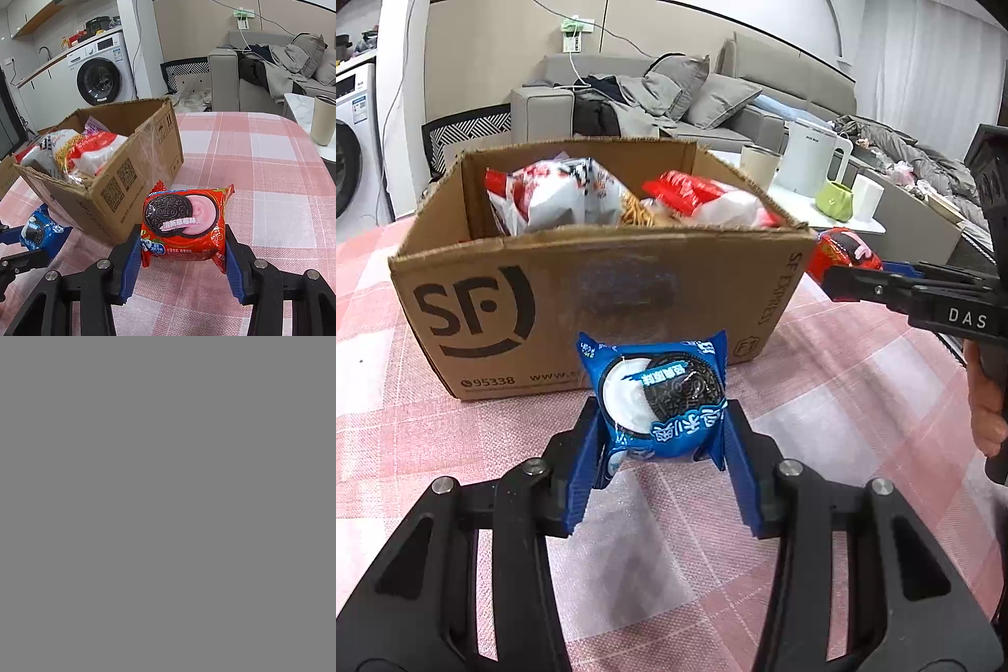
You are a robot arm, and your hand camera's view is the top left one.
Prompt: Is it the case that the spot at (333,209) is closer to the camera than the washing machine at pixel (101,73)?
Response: Yes.

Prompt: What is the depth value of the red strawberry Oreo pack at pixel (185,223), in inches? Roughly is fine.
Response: The red strawberry Oreo pack at pixel (185,223) sits about 4 inches away.

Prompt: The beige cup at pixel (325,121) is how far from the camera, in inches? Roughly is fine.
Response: Depth: 13 inches.

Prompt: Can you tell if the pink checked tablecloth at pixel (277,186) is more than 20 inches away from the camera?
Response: No.

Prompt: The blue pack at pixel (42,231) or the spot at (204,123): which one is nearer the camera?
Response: The blue pack at pixel (42,231) is closer.

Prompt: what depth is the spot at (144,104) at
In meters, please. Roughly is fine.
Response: 0.23 meters or so.

